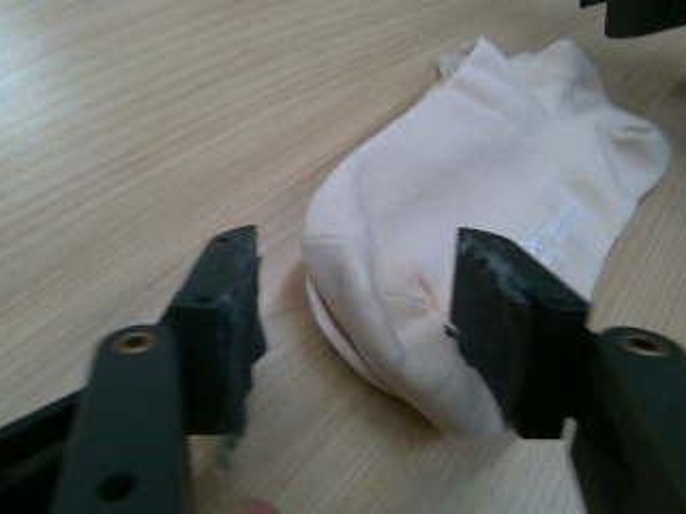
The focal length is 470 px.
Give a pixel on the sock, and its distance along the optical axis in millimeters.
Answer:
(500, 202), 151 millimeters

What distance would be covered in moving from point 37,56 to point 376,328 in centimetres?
14.6

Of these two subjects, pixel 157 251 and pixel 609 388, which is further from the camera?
pixel 157 251

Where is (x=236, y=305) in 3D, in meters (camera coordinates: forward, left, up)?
(0.073, 0.017, -0.008)

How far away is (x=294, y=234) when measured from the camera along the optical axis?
137mm

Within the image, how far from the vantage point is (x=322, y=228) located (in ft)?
0.337

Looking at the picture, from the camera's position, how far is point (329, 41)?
198 millimetres

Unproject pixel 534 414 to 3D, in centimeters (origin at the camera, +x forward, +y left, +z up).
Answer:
(7.8, -3.1, -2.6)

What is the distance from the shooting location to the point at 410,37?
219mm

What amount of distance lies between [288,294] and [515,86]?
0.120 meters

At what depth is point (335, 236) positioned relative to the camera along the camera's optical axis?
0.101 metres

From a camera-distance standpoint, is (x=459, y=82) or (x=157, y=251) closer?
(x=157, y=251)

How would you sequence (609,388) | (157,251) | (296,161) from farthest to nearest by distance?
(296,161), (157,251), (609,388)

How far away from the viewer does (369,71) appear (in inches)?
7.64

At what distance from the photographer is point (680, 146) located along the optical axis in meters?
0.227

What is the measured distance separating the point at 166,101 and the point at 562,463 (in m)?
0.158

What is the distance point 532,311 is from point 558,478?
0.068 m

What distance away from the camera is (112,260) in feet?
0.381
